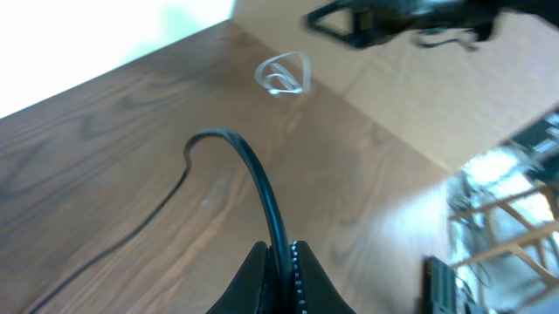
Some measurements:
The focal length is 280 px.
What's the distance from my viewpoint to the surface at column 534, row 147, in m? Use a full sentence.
The distance from the camera to the surface at column 534, row 147 is 2.511 m.
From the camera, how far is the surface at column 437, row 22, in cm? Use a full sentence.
In this image, the depth of the surface at column 437, row 22 is roughly 29.7 cm.
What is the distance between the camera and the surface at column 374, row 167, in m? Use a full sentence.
From where the picture was taken, the surface at column 374, row 167 is about 0.710 m away.
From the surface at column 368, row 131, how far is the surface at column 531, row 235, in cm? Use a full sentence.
As the crow flies, the surface at column 368, row 131 to the surface at column 531, row 235 is 141.2 cm.
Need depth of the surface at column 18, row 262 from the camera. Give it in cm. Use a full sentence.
From the viewpoint of this photo, the surface at column 18, row 262 is 32.4 cm away.
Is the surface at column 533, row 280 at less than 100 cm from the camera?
No.
